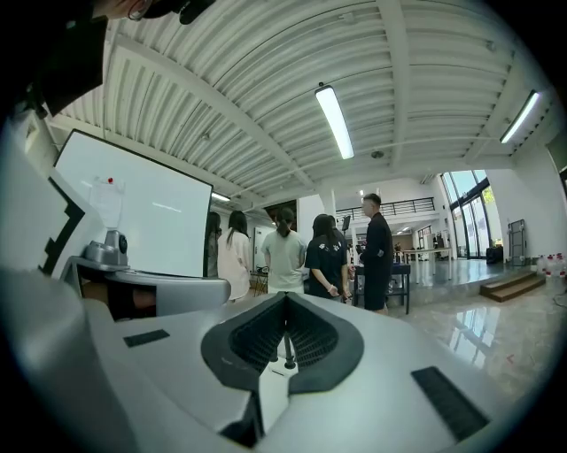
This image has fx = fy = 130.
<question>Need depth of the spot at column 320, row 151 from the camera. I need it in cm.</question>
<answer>Depth: 208.1 cm.</answer>
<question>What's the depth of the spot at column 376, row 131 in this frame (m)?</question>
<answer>Maybe 1.482 m.</answer>
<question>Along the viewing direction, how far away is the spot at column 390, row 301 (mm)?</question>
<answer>The depth is 1947 mm.</answer>
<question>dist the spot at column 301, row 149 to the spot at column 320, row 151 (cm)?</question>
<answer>About 32.7 cm.</answer>
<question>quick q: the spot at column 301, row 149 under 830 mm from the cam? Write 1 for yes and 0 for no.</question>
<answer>0</answer>
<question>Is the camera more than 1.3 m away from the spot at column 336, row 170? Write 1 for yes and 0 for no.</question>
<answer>1</answer>
